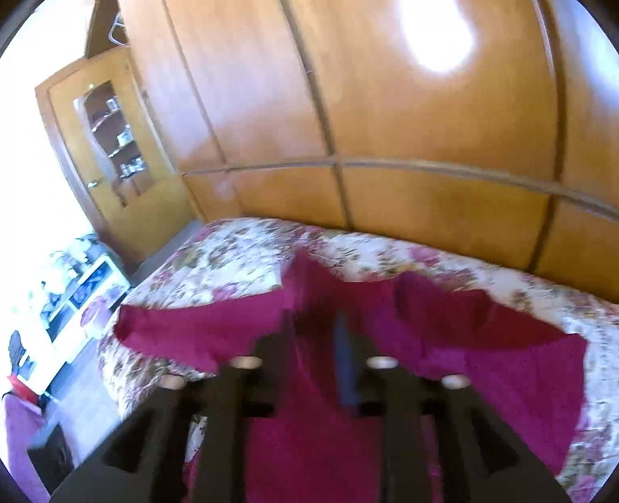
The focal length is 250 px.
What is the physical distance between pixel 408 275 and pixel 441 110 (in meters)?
0.245

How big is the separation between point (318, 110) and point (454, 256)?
350 millimetres

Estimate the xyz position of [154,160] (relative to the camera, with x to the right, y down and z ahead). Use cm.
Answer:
(-143.6, -84.9, 184.7)

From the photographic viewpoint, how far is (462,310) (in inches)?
9.79

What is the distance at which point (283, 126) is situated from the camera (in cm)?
47.6

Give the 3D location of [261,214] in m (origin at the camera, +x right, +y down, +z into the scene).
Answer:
(-0.149, -0.116, 0.755)

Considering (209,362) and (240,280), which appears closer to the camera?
(209,362)

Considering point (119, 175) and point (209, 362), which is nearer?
point (209, 362)

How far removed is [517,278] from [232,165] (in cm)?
73.8

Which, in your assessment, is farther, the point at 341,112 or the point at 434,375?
the point at 341,112

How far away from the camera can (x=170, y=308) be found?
0.450 m

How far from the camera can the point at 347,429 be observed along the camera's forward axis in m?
0.205

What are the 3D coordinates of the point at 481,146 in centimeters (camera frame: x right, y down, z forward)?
(24.9, -15.4, 27.1)

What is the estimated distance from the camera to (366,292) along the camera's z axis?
1.057ft

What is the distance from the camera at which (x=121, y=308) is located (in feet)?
1.459

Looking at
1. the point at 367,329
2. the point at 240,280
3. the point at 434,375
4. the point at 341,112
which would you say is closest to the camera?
the point at 434,375

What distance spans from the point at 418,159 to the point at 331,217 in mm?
261

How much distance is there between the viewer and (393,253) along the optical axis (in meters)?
0.388

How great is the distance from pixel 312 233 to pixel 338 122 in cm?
22.6

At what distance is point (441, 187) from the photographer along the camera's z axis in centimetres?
36.0

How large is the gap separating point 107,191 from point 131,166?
321mm

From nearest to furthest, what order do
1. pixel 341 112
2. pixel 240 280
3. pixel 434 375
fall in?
pixel 434 375, pixel 341 112, pixel 240 280

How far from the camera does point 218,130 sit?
23.84 inches
